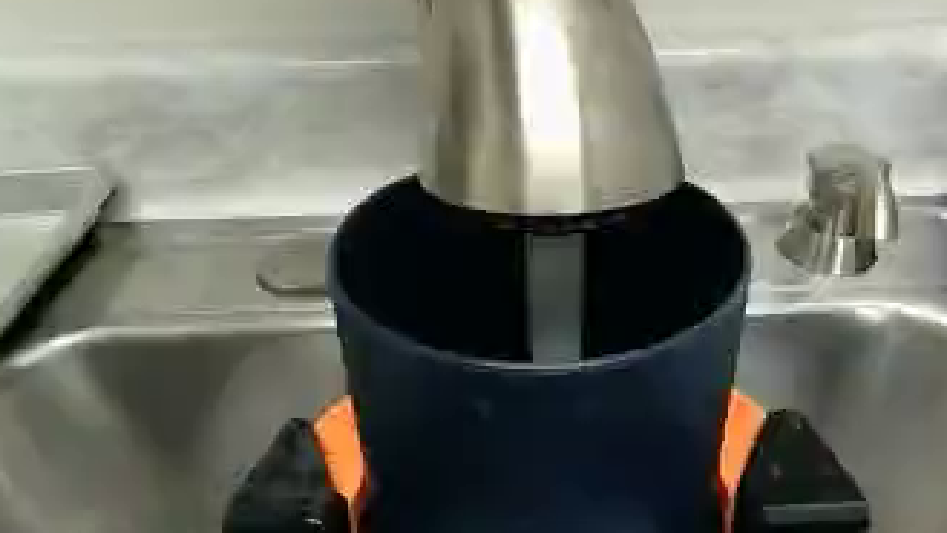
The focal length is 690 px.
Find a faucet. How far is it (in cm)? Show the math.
Position in the image: (844, 217)
Opposite edges: (825, 275), (866, 152)
Span in the image = √((866 - 825)² + (275 - 152)²) = 130 px
Actual span ≈ 6.8 cm
Distance from the camera = focal length · actual span / span in the image = 690 · 6.8 / 130 = 36.1 cm
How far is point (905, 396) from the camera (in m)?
0.36
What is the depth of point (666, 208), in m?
0.14
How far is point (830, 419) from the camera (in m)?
0.38
